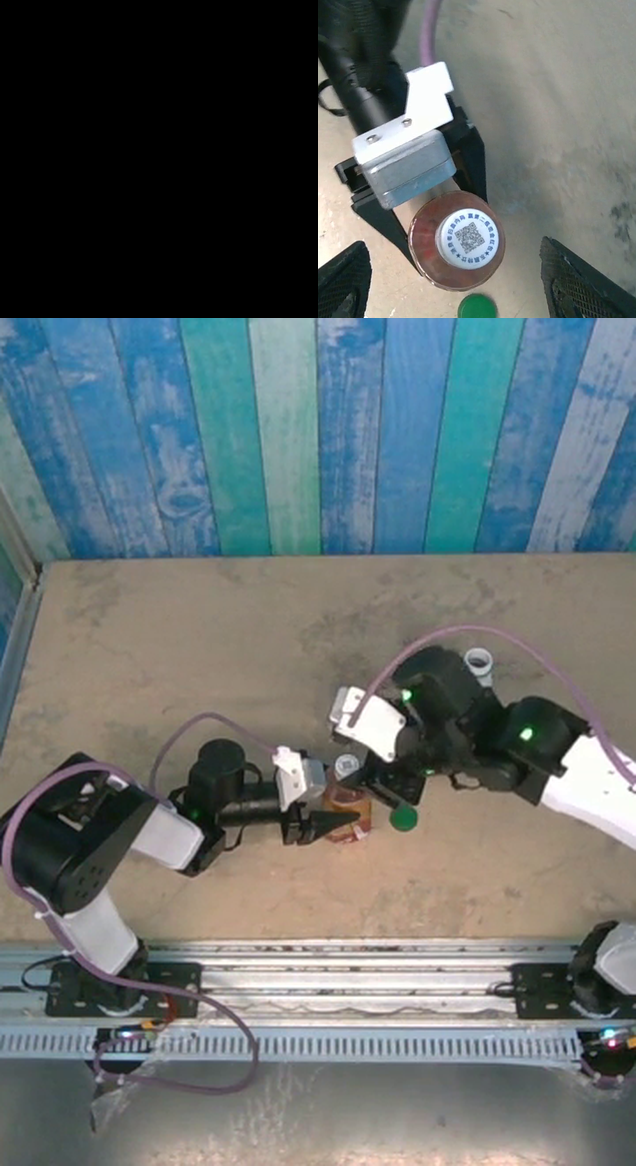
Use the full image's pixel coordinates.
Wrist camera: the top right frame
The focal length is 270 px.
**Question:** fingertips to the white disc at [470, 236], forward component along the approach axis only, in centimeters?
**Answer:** 3.2 cm

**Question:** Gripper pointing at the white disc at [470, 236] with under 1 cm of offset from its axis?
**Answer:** no

